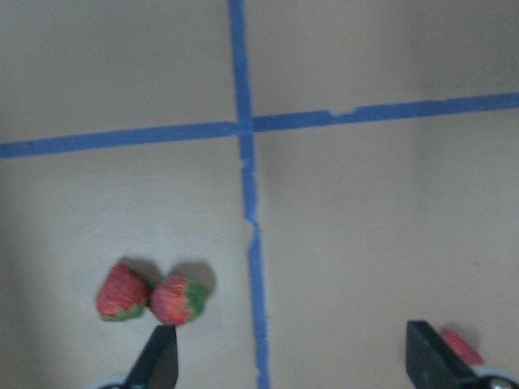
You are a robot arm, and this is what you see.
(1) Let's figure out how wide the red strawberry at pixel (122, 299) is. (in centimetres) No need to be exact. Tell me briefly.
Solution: Measured across, the red strawberry at pixel (122, 299) comes to 3 centimetres.
